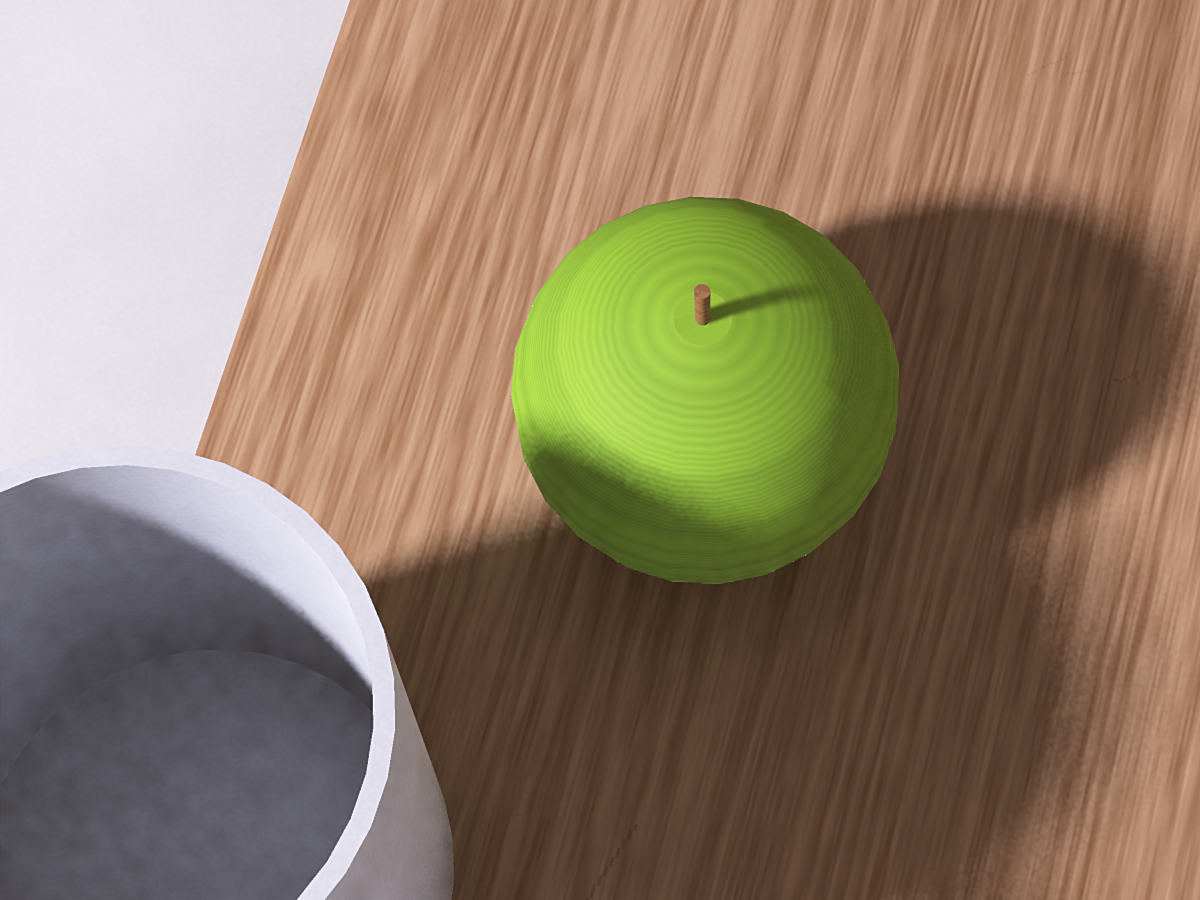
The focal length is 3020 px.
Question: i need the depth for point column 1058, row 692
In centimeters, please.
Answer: 50.6 centimeters

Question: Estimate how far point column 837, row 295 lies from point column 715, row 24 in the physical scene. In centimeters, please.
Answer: 9.5 centimeters

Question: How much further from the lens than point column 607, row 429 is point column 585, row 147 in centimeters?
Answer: 7.6 centimeters

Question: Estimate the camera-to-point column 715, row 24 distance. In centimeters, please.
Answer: 55.6 centimeters

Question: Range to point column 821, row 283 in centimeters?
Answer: 47.7 centimeters

